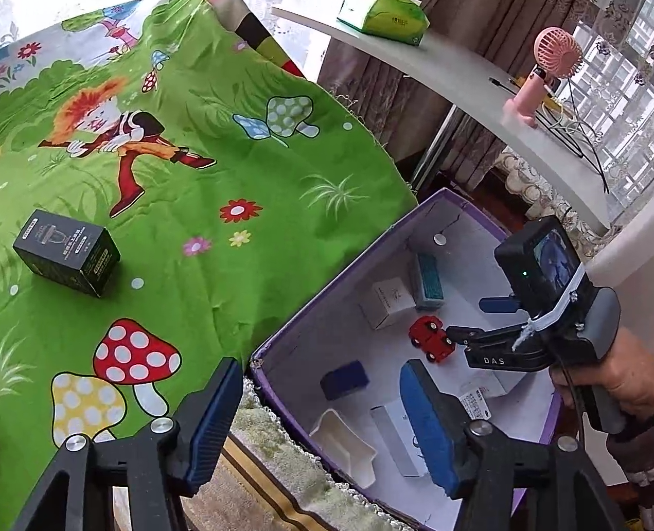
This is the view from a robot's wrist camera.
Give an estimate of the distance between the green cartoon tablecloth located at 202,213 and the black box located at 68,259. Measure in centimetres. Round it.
12 centimetres.
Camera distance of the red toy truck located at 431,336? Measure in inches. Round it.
14 inches.
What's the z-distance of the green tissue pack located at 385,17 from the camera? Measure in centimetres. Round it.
40 centimetres.
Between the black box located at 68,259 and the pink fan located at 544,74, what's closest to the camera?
The black box.
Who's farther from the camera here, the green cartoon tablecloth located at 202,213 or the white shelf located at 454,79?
The white shelf.
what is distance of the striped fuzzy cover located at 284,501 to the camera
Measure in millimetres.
114 millimetres.
